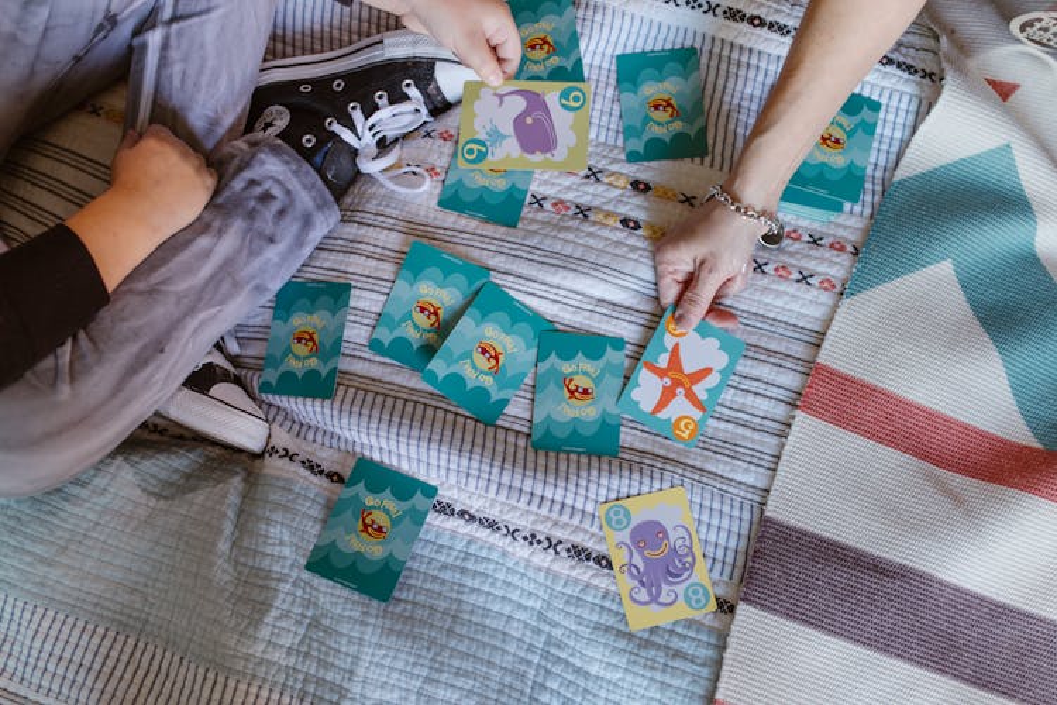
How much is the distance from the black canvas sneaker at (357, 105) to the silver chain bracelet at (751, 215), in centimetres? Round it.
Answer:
About 30cm.
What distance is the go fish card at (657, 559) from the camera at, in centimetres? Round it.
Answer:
About 80cm.
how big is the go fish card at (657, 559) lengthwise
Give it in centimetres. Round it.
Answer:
About 8cm.
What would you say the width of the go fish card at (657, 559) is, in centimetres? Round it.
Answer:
About 6cm.
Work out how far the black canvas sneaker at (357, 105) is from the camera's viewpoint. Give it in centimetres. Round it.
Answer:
About 90cm.
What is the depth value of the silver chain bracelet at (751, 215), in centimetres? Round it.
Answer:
About 81cm.
